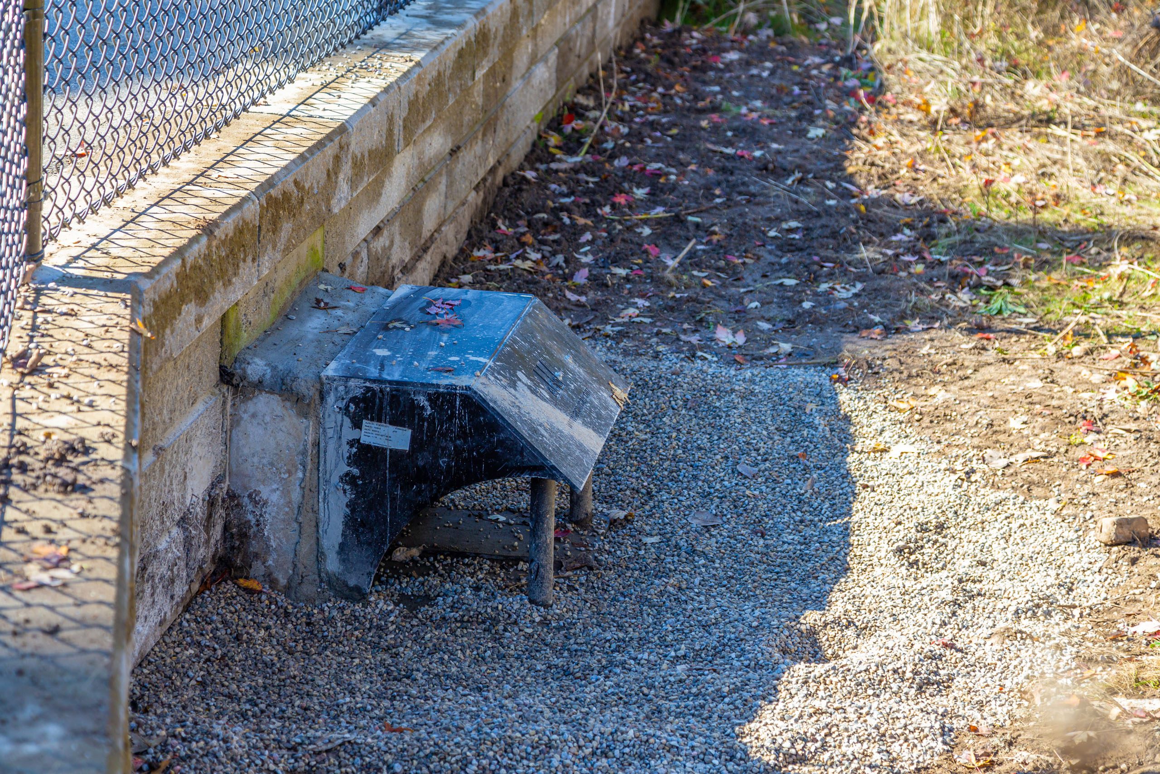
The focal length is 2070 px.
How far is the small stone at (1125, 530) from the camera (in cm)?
816.4
